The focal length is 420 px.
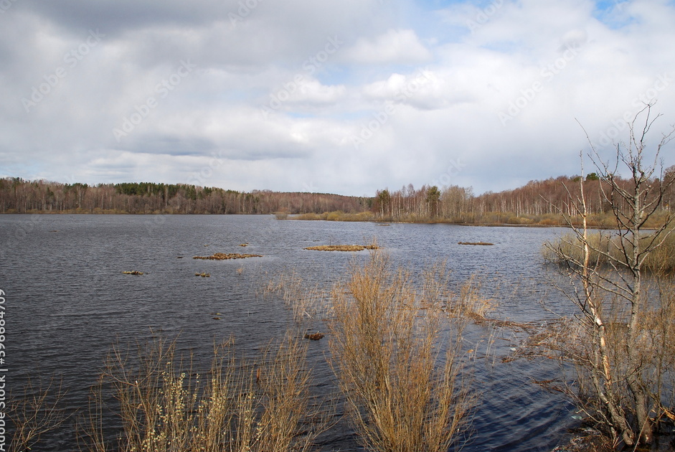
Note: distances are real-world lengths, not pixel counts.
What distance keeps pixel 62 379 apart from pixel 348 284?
847cm

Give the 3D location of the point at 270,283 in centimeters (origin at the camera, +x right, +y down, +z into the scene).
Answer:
(-382, 324, 2388)

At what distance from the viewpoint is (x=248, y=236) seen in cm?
6495

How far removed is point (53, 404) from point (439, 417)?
8.84 meters

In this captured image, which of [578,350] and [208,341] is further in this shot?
[208,341]

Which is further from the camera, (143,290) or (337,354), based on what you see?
(143,290)

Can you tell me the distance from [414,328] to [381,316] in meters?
7.40

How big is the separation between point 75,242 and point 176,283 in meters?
29.6

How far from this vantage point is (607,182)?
6622mm

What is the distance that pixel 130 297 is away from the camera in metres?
21.0

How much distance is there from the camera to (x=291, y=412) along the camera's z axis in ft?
27.0

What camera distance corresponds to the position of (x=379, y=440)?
7.47 m

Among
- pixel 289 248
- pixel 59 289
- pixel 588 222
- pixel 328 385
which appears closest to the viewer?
pixel 328 385

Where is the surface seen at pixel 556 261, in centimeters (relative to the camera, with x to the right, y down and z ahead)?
(1902, 310, 3625)

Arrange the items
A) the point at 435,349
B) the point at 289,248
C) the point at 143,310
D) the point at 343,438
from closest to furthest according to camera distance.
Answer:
the point at 343,438 → the point at 435,349 → the point at 143,310 → the point at 289,248

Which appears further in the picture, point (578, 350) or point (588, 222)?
point (588, 222)

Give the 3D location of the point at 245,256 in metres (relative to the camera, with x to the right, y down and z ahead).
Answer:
(-8.40, 2.81, 38.55)

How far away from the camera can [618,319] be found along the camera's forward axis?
1461 centimetres

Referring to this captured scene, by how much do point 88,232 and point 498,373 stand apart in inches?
2657

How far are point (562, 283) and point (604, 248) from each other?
12.6 m

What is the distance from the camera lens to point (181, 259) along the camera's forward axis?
36142mm

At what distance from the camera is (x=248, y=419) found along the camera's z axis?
5861 millimetres

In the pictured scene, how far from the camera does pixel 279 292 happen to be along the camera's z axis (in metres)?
22.4
